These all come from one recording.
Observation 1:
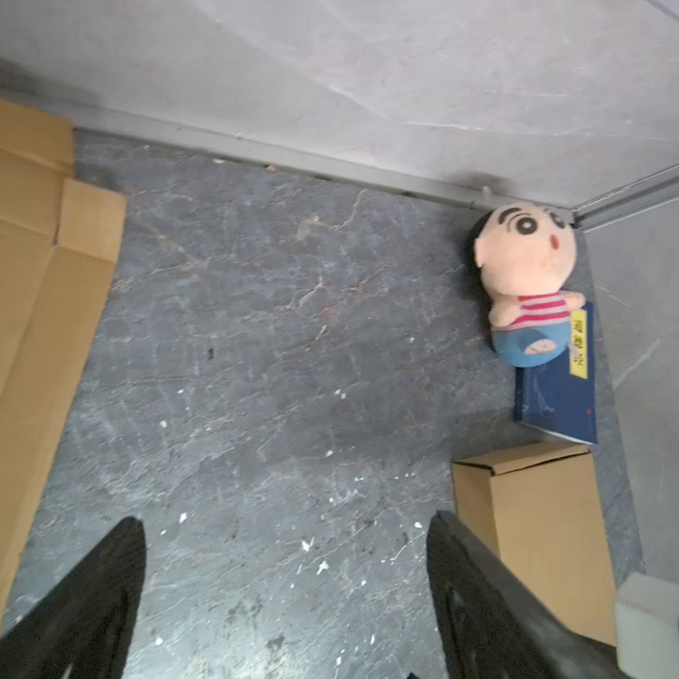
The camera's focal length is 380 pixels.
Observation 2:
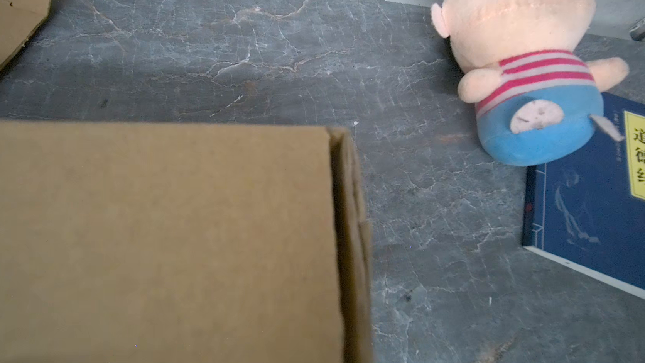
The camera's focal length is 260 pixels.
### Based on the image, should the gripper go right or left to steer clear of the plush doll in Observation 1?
Left

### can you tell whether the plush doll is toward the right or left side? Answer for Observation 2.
Right

